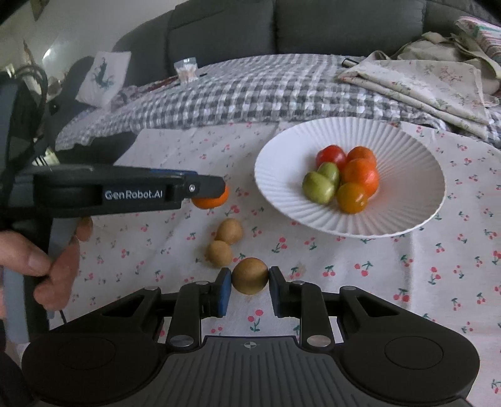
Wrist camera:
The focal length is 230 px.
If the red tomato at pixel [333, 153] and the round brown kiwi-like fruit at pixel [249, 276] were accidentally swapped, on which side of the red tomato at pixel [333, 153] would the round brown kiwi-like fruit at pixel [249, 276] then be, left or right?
right
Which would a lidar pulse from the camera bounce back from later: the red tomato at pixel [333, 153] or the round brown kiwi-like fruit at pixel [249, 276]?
the red tomato
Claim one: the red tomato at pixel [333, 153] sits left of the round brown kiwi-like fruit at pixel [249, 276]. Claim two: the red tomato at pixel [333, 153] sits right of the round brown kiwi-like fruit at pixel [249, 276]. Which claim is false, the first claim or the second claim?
the first claim
